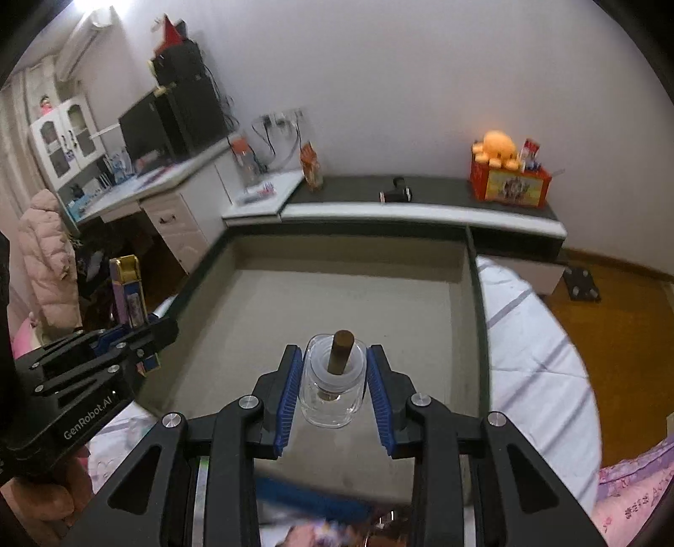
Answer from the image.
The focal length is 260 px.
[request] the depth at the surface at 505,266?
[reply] 86.2cm
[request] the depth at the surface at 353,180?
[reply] 113.5cm
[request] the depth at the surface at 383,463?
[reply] 15.2cm
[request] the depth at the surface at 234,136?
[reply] 106.6cm
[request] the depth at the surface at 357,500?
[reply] 12.6cm
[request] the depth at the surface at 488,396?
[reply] 12.1cm
